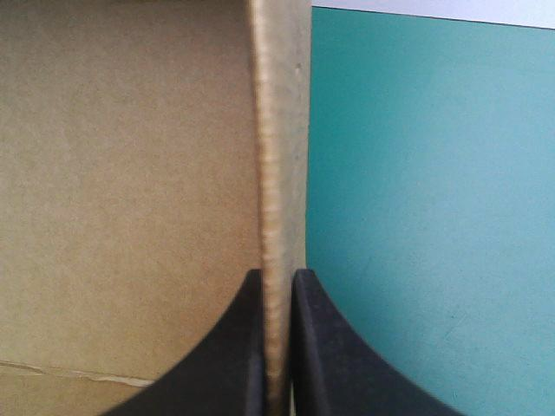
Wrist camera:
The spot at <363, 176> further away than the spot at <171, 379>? yes
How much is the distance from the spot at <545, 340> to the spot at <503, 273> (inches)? roughly 2.2 inches
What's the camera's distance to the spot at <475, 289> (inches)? roughly 14.1 inches
